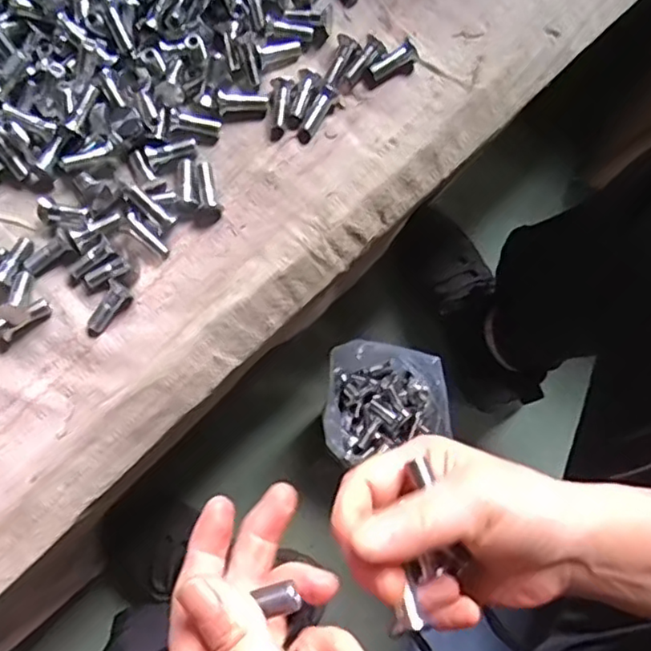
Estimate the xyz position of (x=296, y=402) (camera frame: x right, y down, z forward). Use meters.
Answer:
(-0.034, 0.089, 0.733)

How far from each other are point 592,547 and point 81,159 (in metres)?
0.384

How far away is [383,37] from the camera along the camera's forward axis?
1.522 feet

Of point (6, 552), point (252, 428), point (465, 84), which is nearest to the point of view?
point (6, 552)

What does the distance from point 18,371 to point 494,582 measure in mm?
324

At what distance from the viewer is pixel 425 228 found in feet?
2.275

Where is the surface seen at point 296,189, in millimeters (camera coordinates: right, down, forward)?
(-21, -95, 436)

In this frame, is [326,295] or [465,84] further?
[326,295]

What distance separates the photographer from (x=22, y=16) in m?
0.422

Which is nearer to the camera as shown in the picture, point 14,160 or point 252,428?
point 14,160

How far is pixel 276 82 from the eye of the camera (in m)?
0.442

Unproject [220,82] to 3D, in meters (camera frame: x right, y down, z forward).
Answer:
(-0.076, -0.175, 0.445)

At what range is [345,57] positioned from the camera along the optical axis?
1.458 feet

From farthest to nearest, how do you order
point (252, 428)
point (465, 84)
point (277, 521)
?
point (252, 428) > point (465, 84) > point (277, 521)

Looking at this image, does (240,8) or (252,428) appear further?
(252,428)

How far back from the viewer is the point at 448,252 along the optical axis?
0.690 metres

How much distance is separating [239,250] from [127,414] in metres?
0.133

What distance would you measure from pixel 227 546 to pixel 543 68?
41.8 centimetres

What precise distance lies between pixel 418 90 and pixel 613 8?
0.583 ft

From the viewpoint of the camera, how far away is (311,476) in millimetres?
738

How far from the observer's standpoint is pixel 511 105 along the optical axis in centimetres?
47.8

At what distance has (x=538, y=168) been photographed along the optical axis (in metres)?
0.726

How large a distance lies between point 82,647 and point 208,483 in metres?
0.209
